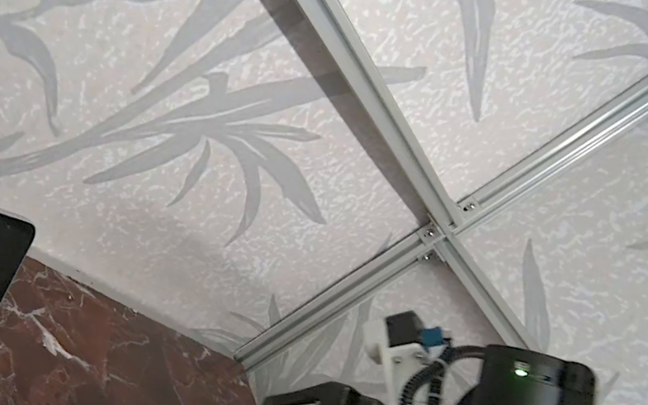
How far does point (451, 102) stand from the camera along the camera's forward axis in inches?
30.22

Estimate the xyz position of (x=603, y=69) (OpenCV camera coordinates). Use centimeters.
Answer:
(33.2, -15.3, 85.0)

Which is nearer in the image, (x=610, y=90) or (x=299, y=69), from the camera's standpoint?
(x=299, y=69)

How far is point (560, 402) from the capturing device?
1.363ft

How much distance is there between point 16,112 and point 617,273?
2.458 feet

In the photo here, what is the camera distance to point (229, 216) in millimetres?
726

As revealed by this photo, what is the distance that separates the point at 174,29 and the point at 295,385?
601mm

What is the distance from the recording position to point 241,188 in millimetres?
702

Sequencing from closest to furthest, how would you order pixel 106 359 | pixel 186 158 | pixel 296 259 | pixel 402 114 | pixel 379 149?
pixel 106 359
pixel 186 158
pixel 402 114
pixel 379 149
pixel 296 259

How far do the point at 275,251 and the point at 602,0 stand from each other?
18.32 inches

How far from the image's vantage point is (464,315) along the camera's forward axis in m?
0.871

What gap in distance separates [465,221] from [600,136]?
194 millimetres

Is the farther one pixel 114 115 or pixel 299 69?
pixel 299 69

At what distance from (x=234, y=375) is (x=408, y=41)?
505mm

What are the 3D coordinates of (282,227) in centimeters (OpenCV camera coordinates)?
(-6.4, 3.4, 79.3)

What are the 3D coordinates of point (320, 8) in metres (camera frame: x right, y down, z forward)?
(-0.010, -0.163, 0.538)

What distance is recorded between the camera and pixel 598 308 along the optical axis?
820 millimetres

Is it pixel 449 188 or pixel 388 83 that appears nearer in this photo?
pixel 388 83

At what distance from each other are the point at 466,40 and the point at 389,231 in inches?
11.56

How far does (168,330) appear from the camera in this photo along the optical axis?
0.741 meters

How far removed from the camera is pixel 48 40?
462 mm

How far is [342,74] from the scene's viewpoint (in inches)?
23.49

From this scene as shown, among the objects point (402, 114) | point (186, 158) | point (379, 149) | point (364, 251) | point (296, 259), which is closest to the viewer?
point (186, 158)
